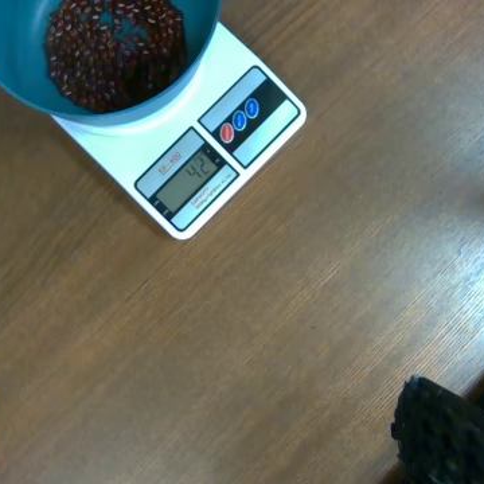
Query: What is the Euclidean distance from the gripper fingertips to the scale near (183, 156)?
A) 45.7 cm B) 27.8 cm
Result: B
